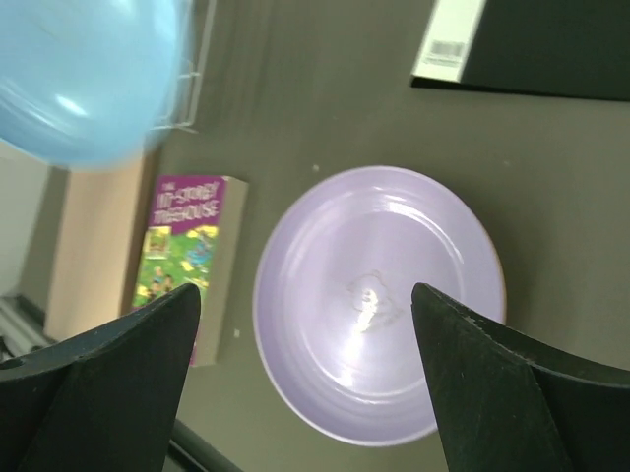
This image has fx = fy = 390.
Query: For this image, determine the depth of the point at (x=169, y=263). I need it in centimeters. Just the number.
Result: 43.3
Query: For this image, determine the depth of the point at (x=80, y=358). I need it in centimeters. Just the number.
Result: 7.7
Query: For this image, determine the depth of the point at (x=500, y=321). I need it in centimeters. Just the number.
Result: 22.8
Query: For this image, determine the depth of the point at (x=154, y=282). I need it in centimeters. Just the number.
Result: 44.5
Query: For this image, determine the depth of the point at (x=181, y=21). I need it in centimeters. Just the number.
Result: 20.3
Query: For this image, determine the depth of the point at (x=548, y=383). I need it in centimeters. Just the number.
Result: 6.5
